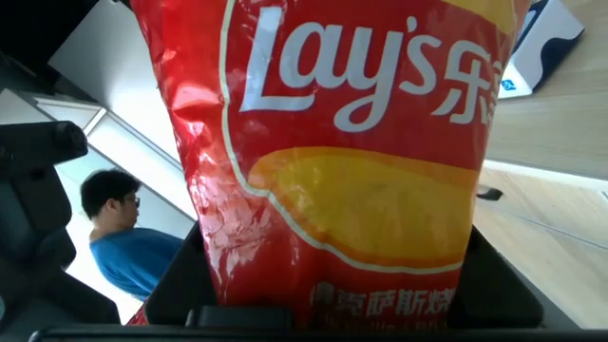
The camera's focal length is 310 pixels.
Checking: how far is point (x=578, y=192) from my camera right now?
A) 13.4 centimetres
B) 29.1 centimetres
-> B) 29.1 centimetres
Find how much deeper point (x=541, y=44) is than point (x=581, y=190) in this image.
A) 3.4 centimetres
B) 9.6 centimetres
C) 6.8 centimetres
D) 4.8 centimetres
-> B) 9.6 centimetres
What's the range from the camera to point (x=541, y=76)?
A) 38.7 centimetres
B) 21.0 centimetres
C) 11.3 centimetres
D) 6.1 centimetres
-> A) 38.7 centimetres
